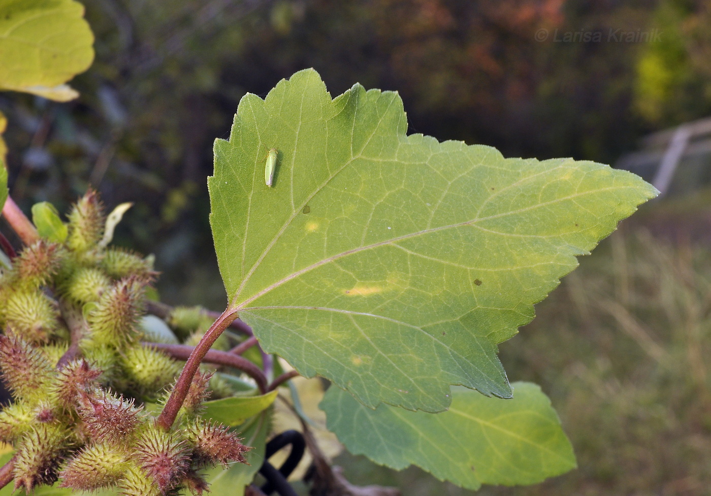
The distance between the lens and the curved stem branch at (195,364) is 18.9 cm.
In camera coordinates, the spiny bur at (161,457) has a depth of 18.5 cm.
Seen from the camera, the large green leaf at (393,240) lies at a depth of 20.8 cm.
Pixel (355,226) appears at a camera distance of 21.0 cm.
The distance between the lens and pixel (575,196) is 19.8 cm.
